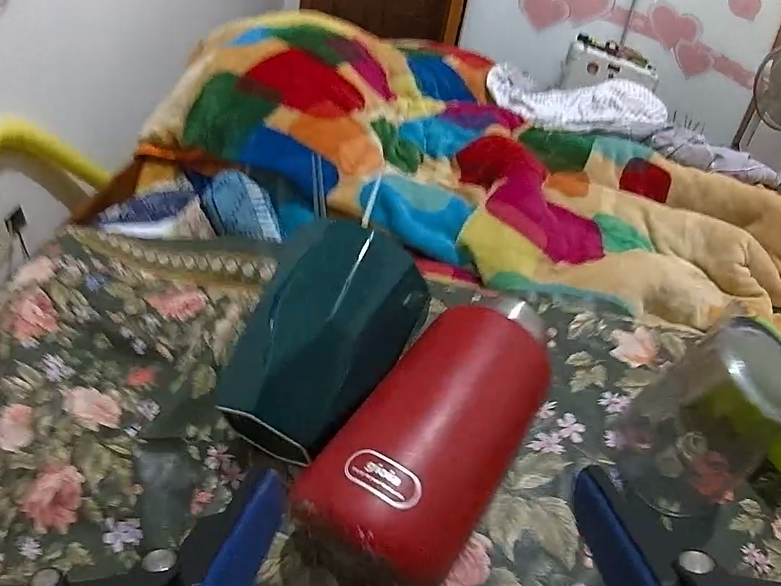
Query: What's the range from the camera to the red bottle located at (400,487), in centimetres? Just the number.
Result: 12.5
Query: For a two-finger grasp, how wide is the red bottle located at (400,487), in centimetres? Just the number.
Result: 5.5
